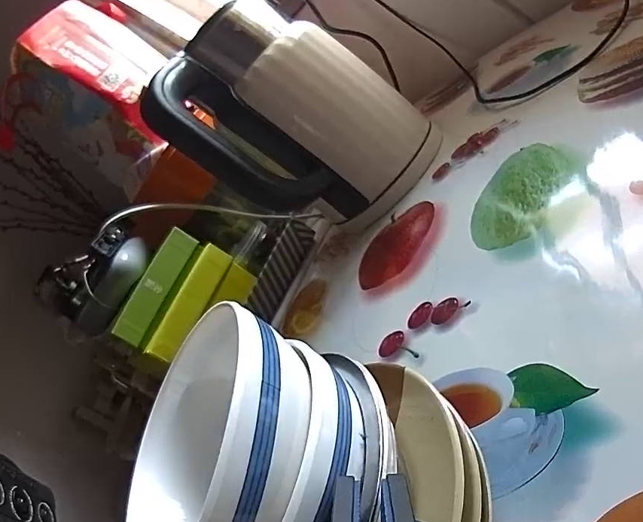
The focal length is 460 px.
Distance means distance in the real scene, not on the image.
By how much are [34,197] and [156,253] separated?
21.49 inches

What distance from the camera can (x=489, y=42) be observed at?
1.603 ft

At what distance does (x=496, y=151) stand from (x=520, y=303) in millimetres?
157

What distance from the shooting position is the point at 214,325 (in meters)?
0.176

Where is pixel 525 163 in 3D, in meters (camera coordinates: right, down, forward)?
(0.129, -0.069, 0.277)

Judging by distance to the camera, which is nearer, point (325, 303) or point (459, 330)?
point (459, 330)

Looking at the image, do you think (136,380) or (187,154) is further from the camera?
(136,380)

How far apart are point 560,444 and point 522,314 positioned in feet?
0.239

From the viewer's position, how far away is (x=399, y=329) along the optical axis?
0.279 metres

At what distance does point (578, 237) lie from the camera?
0.651ft

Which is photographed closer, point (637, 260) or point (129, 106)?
point (637, 260)

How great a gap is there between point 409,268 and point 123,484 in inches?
38.20

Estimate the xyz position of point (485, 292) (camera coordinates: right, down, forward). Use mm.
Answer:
(86, 14, 234)

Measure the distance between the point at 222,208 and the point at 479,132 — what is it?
1.170ft

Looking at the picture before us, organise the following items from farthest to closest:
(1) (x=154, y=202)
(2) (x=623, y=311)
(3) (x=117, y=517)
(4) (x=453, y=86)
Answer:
1. (3) (x=117, y=517)
2. (1) (x=154, y=202)
3. (4) (x=453, y=86)
4. (2) (x=623, y=311)

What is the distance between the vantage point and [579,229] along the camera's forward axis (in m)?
0.201

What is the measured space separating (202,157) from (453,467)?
0.956ft

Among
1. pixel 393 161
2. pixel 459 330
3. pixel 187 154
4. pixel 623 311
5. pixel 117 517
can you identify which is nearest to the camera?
pixel 623 311

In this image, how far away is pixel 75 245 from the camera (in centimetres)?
98.2

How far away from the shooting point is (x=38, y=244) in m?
0.992

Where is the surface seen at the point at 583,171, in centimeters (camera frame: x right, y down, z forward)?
(14.0, -5.6, 22.4)

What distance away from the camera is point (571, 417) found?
0.471 ft

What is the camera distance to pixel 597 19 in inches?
12.81
